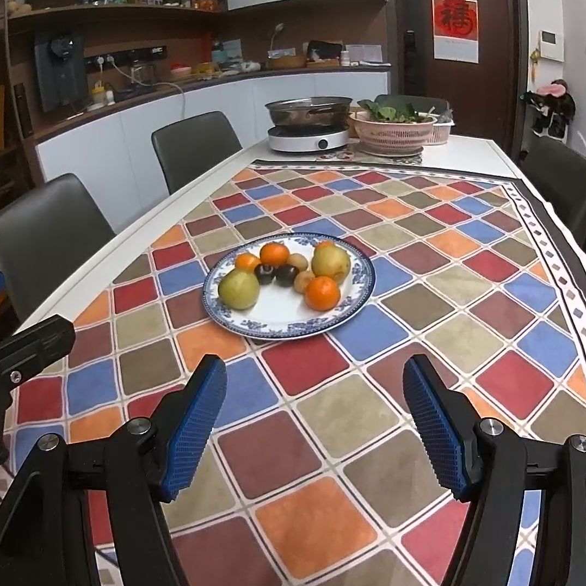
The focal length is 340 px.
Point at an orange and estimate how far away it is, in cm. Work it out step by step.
Pixel: (323, 293)
Opposite edges: (304, 293), (340, 293)
Size in pixels = 340 - 304 = 36 px
Real size ≈ 4.0 cm
Depth = focal length × real size / size in pixels = 340 × 4.0 / 36 = 37.8 cm
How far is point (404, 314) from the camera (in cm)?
37.0
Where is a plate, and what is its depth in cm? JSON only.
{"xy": [281, 315], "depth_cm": 37.8}
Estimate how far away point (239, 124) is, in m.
1.863
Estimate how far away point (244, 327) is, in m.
0.352
